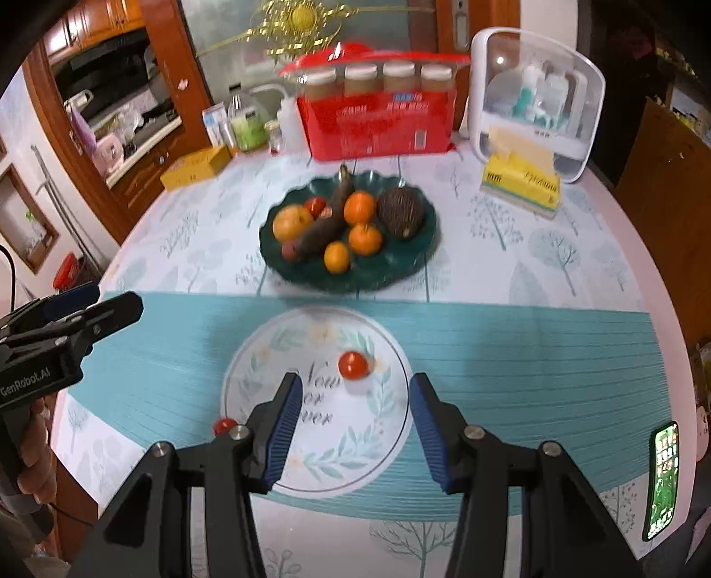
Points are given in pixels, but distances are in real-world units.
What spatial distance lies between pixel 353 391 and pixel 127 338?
14.55 inches

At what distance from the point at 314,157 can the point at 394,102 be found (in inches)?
7.99

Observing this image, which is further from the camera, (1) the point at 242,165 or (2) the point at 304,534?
(1) the point at 242,165

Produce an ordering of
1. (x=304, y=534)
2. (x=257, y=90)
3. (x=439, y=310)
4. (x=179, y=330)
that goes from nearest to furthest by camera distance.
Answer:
(x=304, y=534)
(x=439, y=310)
(x=179, y=330)
(x=257, y=90)

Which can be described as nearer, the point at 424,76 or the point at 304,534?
the point at 304,534

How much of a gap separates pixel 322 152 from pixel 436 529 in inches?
23.57

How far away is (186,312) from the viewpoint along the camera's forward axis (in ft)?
1.104

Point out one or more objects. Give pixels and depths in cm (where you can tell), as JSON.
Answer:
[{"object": "white floral plate", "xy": [260, 376], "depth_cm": 27.3}, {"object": "yellow fruit", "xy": [292, 223], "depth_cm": 34.0}, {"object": "lit phone", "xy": [663, 480]}, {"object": "dark green plate", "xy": [399, 263], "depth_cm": 32.1}, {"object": "dark round fruit", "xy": [400, 212], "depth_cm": 32.3}, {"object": "white storage case", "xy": [539, 105], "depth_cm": 34.2}]

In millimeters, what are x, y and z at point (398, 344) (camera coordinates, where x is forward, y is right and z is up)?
(278, 44, -57)

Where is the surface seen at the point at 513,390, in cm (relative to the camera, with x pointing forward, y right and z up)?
(23.1, 16.0, -10.0)

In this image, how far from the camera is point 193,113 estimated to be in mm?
574

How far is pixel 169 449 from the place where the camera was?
5.8 centimetres

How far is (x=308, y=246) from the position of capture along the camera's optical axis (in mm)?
318

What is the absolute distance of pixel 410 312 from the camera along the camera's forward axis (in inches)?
11.78

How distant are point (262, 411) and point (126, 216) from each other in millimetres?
1524

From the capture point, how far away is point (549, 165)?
0.358 m

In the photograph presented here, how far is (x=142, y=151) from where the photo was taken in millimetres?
1060

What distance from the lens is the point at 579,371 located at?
0.741ft
